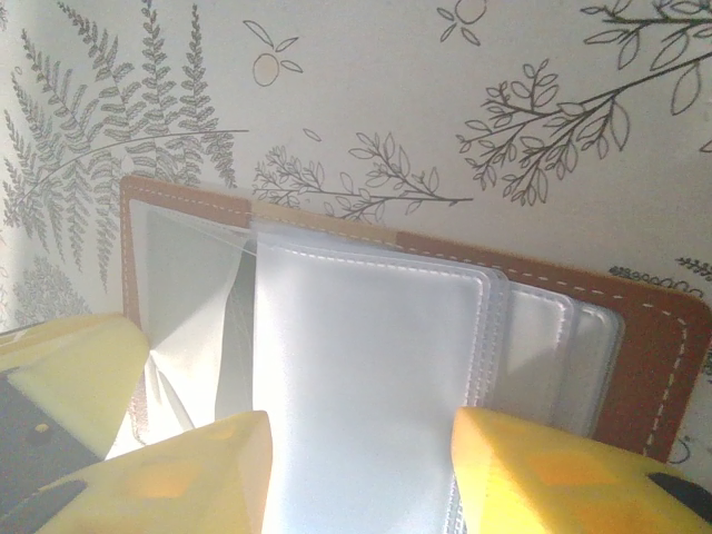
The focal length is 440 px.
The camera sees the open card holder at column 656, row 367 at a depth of 7.5 cm.
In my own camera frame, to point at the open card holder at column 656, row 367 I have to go up.
